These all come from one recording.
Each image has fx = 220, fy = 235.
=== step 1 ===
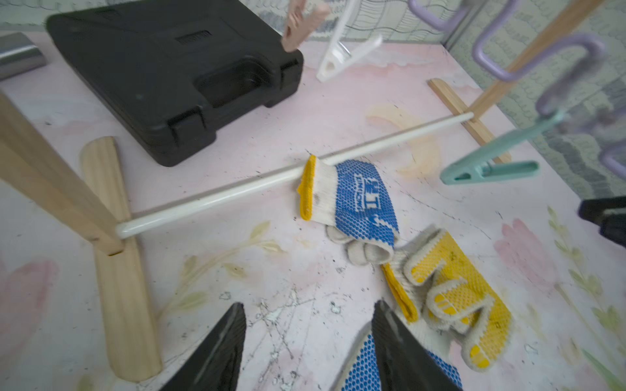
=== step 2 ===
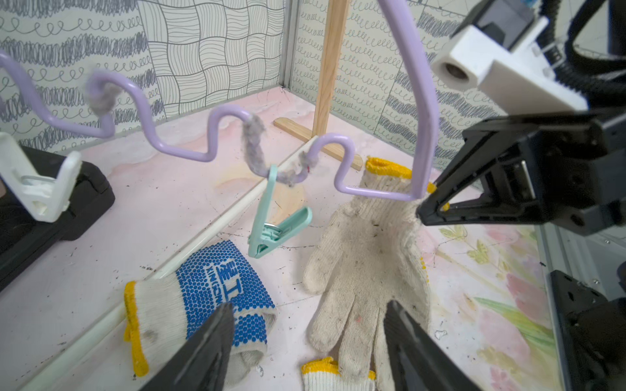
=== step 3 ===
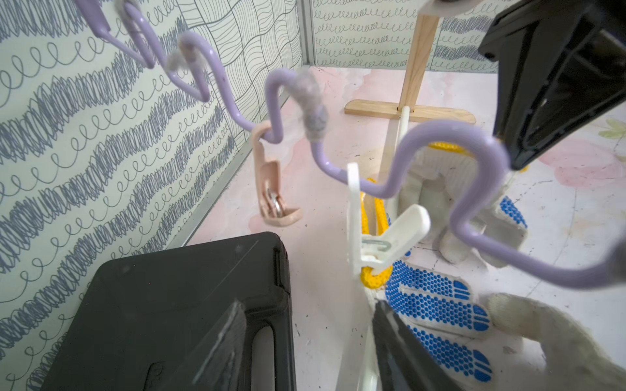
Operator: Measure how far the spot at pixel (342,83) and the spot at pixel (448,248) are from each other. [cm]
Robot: 41.7 cm
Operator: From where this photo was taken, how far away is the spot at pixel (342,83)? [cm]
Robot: 52.1 cm
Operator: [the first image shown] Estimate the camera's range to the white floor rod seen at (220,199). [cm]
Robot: 23.0 cm
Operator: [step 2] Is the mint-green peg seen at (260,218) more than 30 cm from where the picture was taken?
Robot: No
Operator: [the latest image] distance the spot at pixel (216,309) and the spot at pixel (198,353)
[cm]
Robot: 12.8 cm
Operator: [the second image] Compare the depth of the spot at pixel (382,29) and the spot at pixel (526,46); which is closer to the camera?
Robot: The spot at pixel (526,46)
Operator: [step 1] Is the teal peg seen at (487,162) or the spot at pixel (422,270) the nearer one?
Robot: The teal peg seen at (487,162)
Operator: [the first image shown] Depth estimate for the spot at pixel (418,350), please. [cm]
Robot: 6.8 cm
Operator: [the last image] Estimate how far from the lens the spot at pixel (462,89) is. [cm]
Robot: 45.1 cm
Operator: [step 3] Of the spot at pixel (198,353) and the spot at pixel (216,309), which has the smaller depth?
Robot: The spot at pixel (198,353)
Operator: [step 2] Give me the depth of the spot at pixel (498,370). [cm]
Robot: 24.9 cm
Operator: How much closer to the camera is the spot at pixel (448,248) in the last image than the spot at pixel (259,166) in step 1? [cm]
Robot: 5.0 cm
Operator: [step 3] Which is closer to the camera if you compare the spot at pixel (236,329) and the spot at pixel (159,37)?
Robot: The spot at pixel (236,329)
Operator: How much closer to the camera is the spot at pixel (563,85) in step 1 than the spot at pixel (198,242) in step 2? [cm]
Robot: 14.7 cm
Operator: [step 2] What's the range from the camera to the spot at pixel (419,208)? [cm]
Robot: 18.0 cm
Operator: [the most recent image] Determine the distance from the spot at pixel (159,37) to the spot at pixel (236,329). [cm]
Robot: 30.9 cm
